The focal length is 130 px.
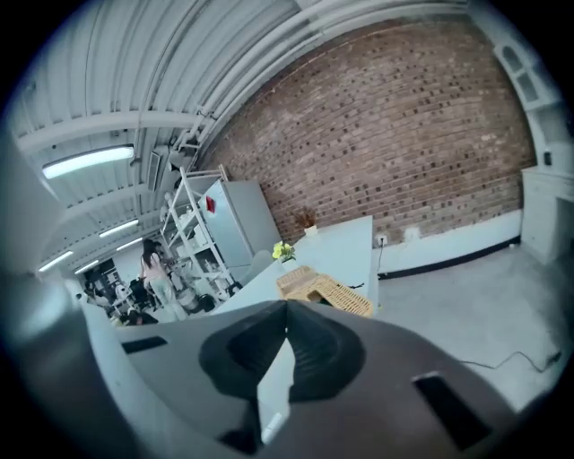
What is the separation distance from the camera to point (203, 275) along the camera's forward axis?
6.781ft

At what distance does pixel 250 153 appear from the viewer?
1.565 m

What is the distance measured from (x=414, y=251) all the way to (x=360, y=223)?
2.420ft

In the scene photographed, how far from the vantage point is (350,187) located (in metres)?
1.176

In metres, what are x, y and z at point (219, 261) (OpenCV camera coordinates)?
(-0.825, 0.357, 1.512)

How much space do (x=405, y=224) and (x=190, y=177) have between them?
2.397 meters

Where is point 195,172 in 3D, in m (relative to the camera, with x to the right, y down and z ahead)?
(-1.185, -0.761, 1.475)

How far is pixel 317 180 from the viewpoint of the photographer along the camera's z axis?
130.5 cm

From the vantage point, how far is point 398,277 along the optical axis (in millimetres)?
1153

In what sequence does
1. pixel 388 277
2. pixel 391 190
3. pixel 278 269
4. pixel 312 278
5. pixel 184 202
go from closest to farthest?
pixel 312 278
pixel 278 269
pixel 391 190
pixel 388 277
pixel 184 202

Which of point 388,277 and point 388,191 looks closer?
point 388,191

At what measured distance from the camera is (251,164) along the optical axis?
1.617 meters

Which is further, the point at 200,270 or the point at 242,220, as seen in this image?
the point at 200,270

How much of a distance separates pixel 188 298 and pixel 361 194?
10.040 ft

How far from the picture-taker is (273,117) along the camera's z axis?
125.9 centimetres

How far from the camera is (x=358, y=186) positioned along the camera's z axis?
113.6 centimetres

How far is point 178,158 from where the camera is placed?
172.8cm

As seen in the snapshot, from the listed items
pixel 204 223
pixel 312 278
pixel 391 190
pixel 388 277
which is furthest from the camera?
pixel 204 223

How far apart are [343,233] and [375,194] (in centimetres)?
56.0

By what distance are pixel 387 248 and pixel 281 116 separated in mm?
1769

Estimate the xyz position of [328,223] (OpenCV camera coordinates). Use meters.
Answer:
(0.427, -0.084, 1.399)

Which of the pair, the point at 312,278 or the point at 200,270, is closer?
the point at 312,278

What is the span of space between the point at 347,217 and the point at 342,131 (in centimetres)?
81.6
